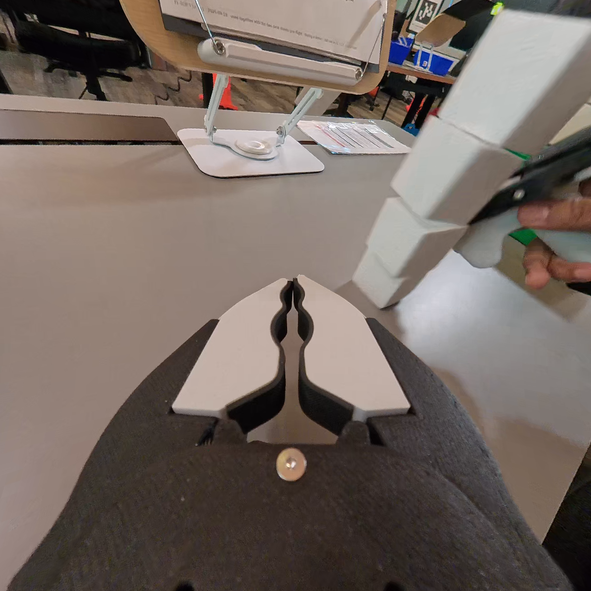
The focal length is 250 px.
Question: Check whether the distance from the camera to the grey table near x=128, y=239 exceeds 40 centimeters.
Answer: no

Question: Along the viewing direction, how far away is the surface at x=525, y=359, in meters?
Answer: 0.258 meters

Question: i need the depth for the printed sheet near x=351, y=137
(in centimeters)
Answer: 61.2 centimeters

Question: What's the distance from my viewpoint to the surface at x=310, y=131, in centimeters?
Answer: 57.6 centimeters

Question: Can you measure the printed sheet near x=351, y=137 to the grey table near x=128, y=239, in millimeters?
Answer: 581 millimeters

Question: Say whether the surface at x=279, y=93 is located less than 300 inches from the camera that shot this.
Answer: yes

